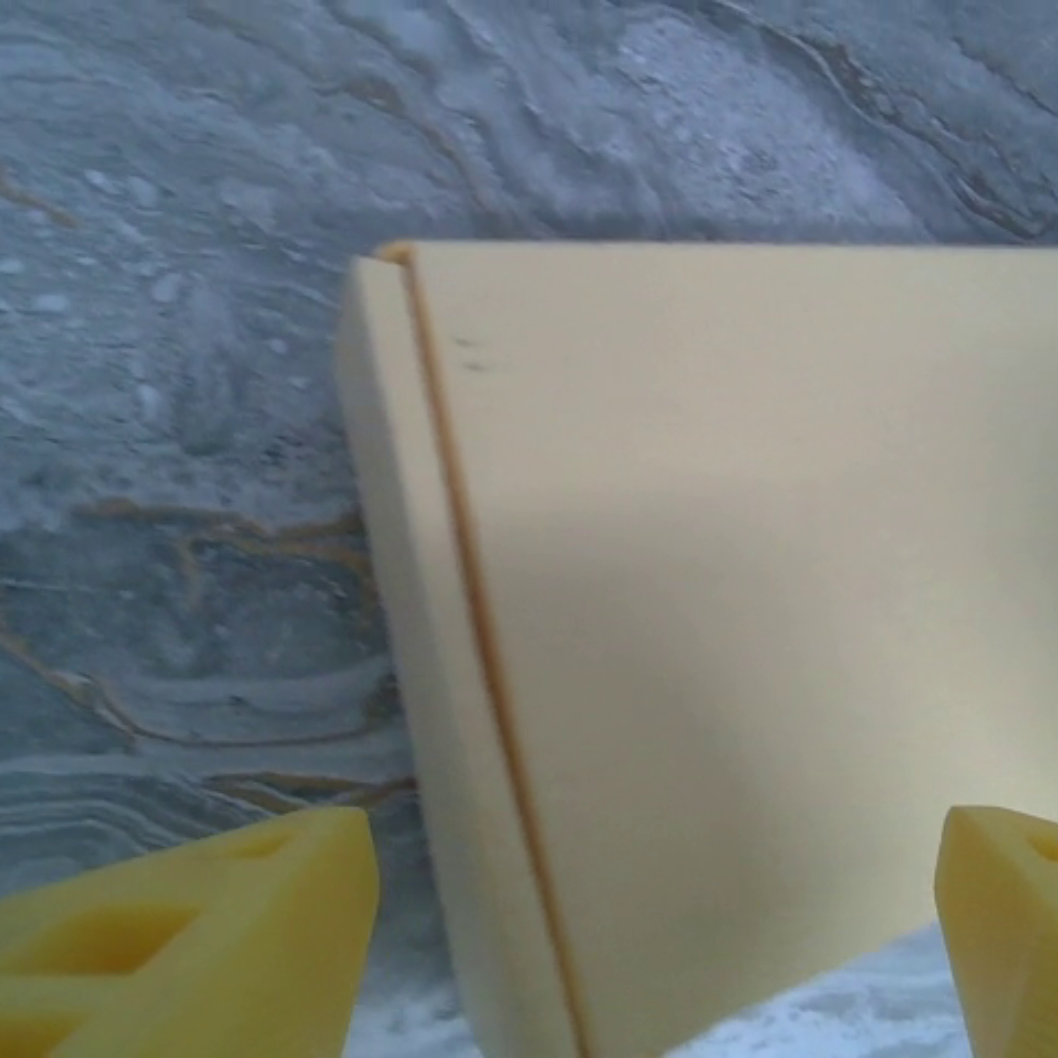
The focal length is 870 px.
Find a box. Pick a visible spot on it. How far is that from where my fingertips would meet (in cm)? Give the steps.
Where the fingertips would meet: pixel (655, 855), depth ≈ 9.3 cm
Box: pixel (810, 640), depth ≈ 12.0 cm
Ahead = object depth - fingertip depth = 12.0 - 9.3 = 2.7 cm
Right of the fingertips ≈ 2.2 cm
Down from the fingertips ≈ -2.0 cm
Total distance = √(ahead² + right² + down²) = √(2.7² + 2.2² + (-2.0)²) = 4.0 cm
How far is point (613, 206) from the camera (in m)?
0.177
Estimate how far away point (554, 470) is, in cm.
11.0
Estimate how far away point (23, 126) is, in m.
0.133
